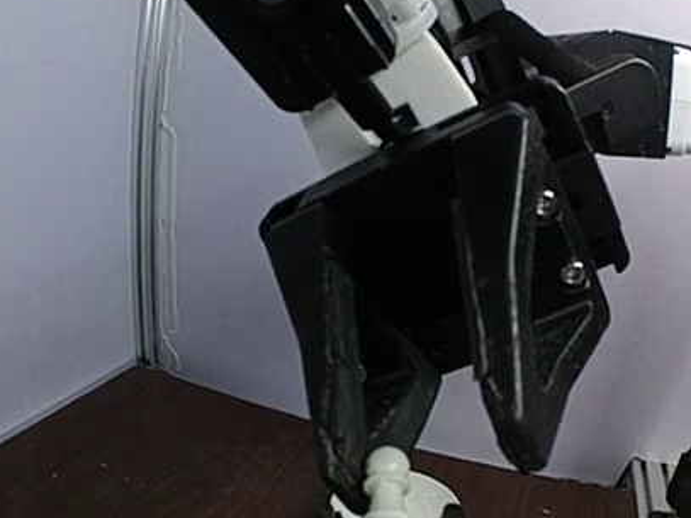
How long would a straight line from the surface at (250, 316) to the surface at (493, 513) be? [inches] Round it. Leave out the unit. 17
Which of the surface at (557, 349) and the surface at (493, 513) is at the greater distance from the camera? surface at (493, 513)
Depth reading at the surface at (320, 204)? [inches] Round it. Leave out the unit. 6
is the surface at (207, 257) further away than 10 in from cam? yes
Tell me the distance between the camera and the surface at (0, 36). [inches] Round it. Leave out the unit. 21
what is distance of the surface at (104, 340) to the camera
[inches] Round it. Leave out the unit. 31
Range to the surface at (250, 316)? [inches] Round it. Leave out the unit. 32
